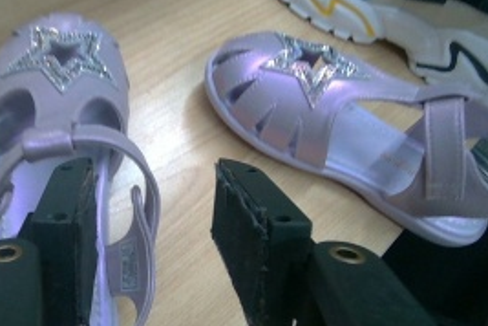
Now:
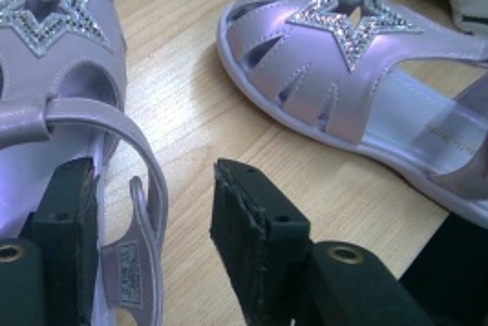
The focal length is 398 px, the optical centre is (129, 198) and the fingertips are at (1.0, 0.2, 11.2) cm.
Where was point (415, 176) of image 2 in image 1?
[372, 196]
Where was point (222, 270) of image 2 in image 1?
[206, 271]
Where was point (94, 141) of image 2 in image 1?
[101, 160]
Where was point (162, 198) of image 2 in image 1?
[156, 203]
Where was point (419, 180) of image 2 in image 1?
[375, 199]
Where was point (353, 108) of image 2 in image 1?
[316, 138]
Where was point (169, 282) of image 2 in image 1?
[161, 280]
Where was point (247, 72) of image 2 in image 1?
[229, 107]
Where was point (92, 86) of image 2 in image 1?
[101, 116]
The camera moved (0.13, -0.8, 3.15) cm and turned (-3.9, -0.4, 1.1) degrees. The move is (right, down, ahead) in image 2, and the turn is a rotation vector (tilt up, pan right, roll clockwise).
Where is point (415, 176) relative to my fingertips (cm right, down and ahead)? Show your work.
In image 1: (372, 196)
Lens distortion: small
Without the rotation = (372, 196) rotated by (3.9, 0.4, -1.1) degrees = (376, 164)
Shift in x = 376 - 415 = -39 px
Pixels from centre = 376 - 129 = 247 px
Depth = (focal length · move right - pixels from centre · move ahead) / shift = (398 · 0.13 - 247 · 3.15) / (-39) = (51.74 - 778.05) / (-39) = -726.31 / (-39) = 18.6 cm
Right of the camera = (x - centre x) · depth / focal length = (415 - 129) · 18.6 / 398 = 13.4 cm
Down from the camera = (y - centre y) · depth / focal length = (176 - 198) · 18.6 / 398 = -1.0 cm
From the fingertips = (right, down, depth) - fingertips = (13.4, -1.0, 18.6) - (1.0, 0.2, 11.2) = (12.4, -1.2, 7.4) cm
Between the fingers? no
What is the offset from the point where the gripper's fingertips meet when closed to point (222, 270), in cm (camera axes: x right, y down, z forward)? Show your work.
In image 1: (206, 271)
Lens distortion: small
Without the rotation = (206, 271) rotated by (3.9, 0.4, -1.1) degrees = (209, 242)
Shift in y = 242 - 270 = -28 px
Pixels from centre = 242 - 198 = 44 px
Depth = (focal length · move down - pixels from centre · move ahead) / shift = (398 · (-0.8) - 44 · 3.15) / (-28) = (-318.4 - 138.6) / (-28) = -457 / (-28) = 16.3 cm
Right of the camera = (x - centre x) · depth / focal length = (222 - 129) · 16.3 / 398 = 3.8 cm
Down from the camera = (y - centre y) · depth / focal length = (270 - 198) · 16.3 / 398 = 2.9 cm
From the fingertips = (right, down, depth) - fingertips = (3.8, 2.9, 16.3) - (1.0, 0.2, 11.2) = (2.8, 2.7, 5.1) cm
Between the fingers? no
